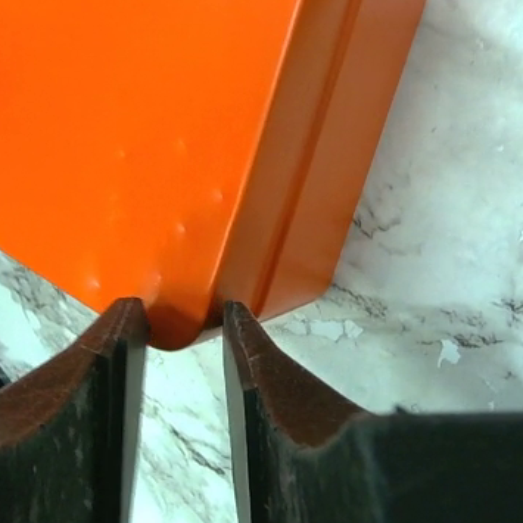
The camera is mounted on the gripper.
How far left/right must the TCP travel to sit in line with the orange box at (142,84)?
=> Compared with the fingertips, the orange box at (142,84) sits off to the side by 1.0 cm to the left.
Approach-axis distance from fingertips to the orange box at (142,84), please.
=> In the pointing direction, the distance still to close between the jaws and the orange box at (142,84) is 4.5 cm.
